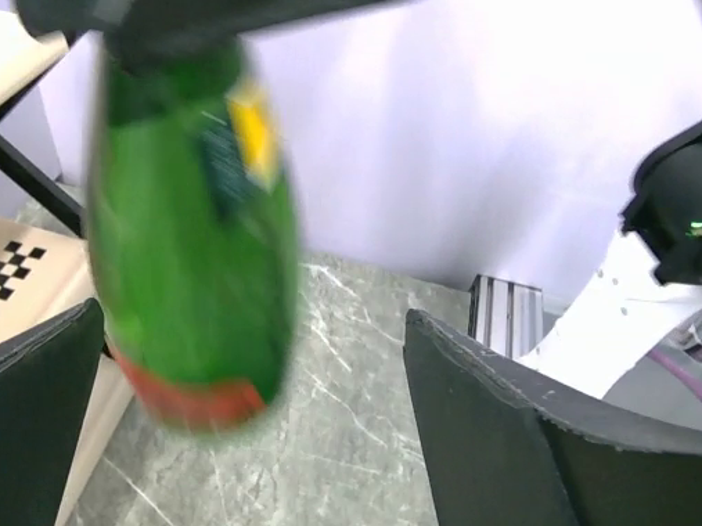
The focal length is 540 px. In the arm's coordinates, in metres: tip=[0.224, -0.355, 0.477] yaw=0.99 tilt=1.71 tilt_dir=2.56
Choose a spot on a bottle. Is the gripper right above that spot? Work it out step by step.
Bottle: pixel (190, 223)
Spot straight below the gripper: (249, 418)
Gap right in the image ≈ -0.017 m
Gap up in the image ≈ 0.013 m
Image right, in the arm's axes = (cos(yaw), sin(yaw)) = (cos(0.99), sin(0.99)) = (0.549, 0.836)
Image up, in the arm's axes = (-sin(yaw), cos(yaw)) = (-0.836, 0.549)
Move = gap right * image right + gap up * image up = -0.017 * (0.549, 0.836) + 0.013 * (-0.836, 0.549) = (-0.020, -0.007) m
Target = tip + move = (0.224, -0.355) + (-0.020, -0.007) = (0.204, -0.362) m
Distance to move = sqrt((-0.020)^2 + (-0.007)^2) = 0.021 m
Lined up (within 0.02 m)? 0.021 >= 0.02, so no
